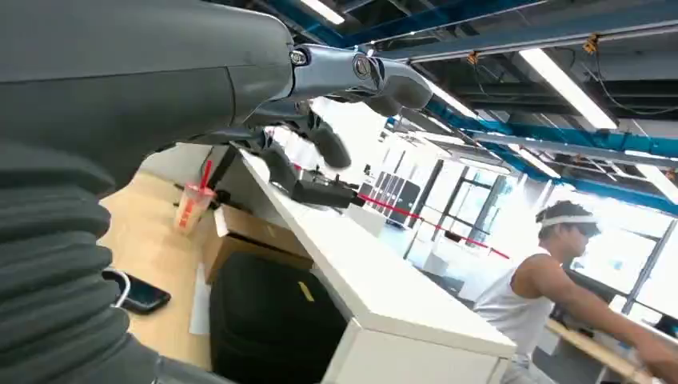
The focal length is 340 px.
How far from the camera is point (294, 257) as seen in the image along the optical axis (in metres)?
0.756

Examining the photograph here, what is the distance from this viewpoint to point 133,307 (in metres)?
0.526
